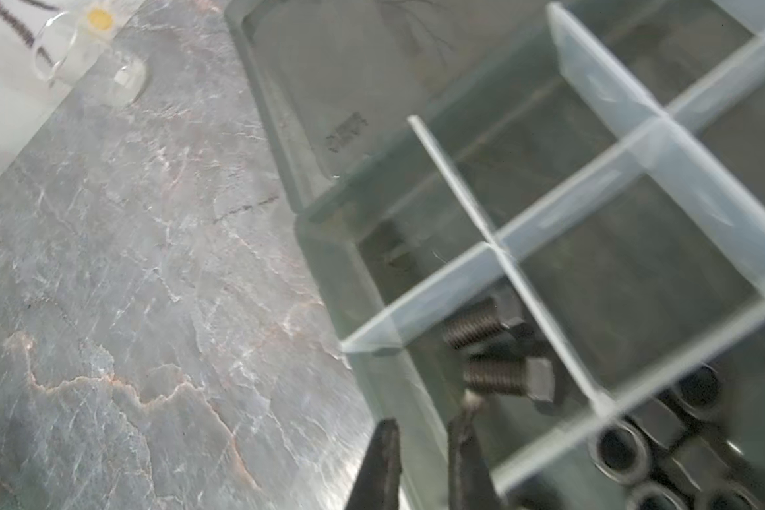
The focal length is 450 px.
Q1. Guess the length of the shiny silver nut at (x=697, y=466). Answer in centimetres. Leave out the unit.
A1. 2.1

